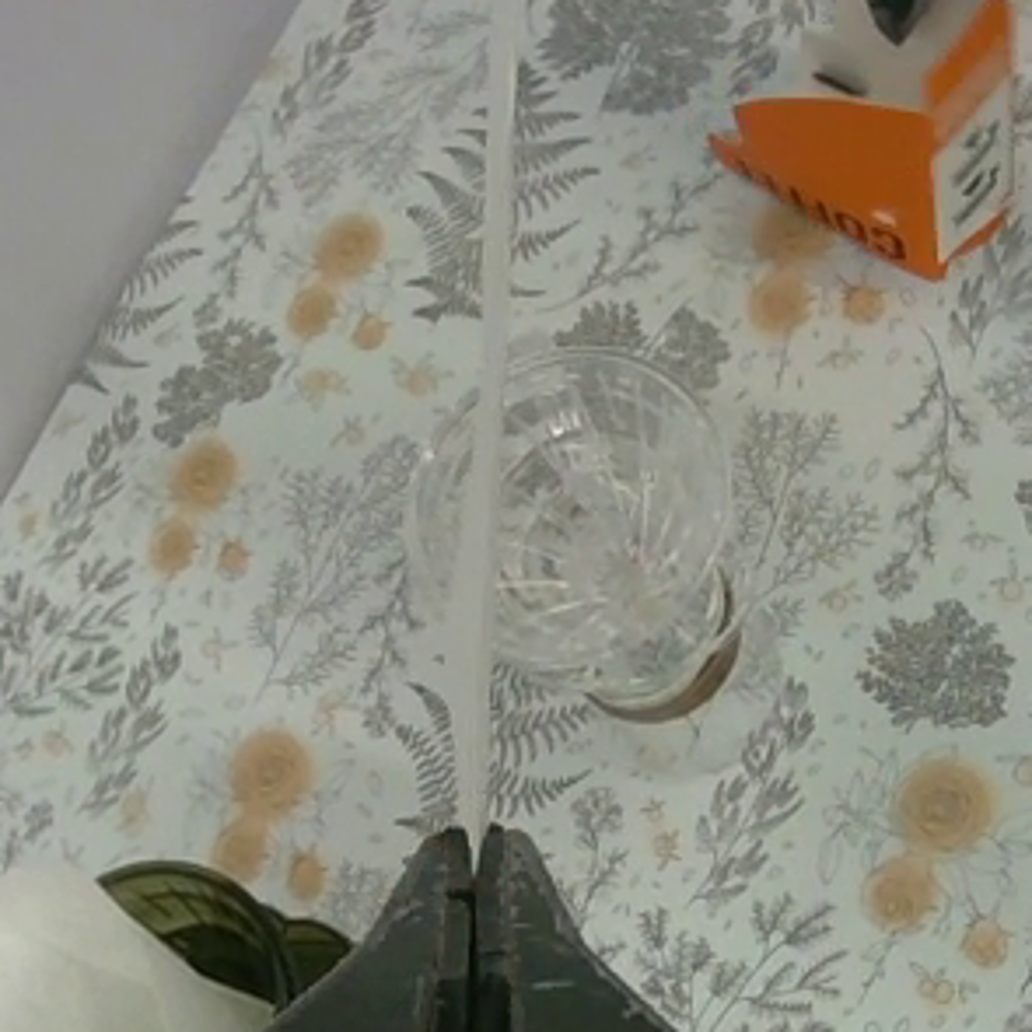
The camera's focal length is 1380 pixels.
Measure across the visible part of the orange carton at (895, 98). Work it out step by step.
Real span ≈ 10.3 cm
Edge pixels: (809, 48), (1011, 166)
Span in the image = √((1011 − 809)² + (166 − 48)²) = 234 px
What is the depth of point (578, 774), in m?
0.62
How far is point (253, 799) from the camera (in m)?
0.68
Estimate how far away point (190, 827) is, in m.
0.68
